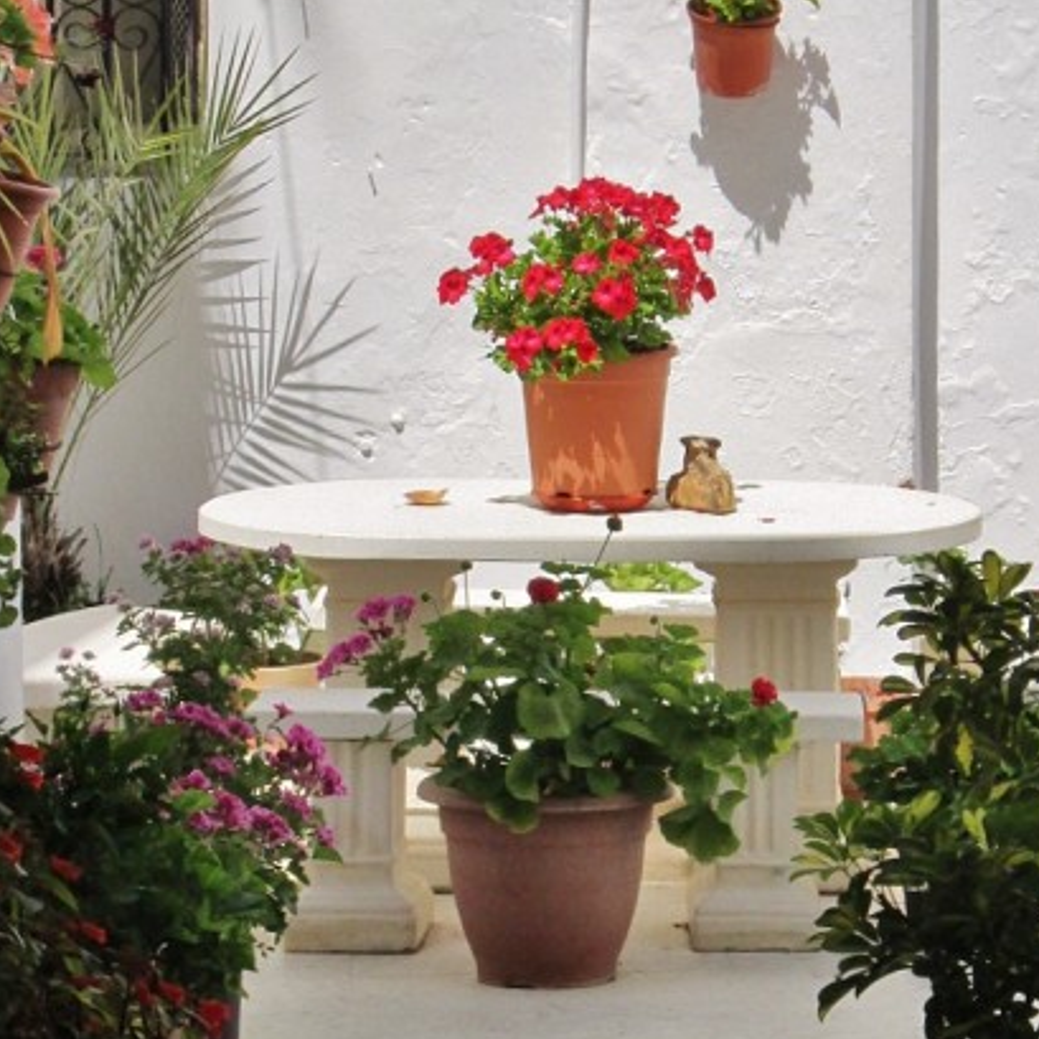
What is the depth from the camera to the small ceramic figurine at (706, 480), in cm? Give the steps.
Opposite edges: (703, 436), (703, 515)
Actual span parallel to the image plane ~ 19.5 cm
Span in the image = 515 - 436 = 79 px
Focal length ~ 3180 px
Depth = focal length * actual span / span in the image = 3180 * 19.5 / 79 = 784.9 cm
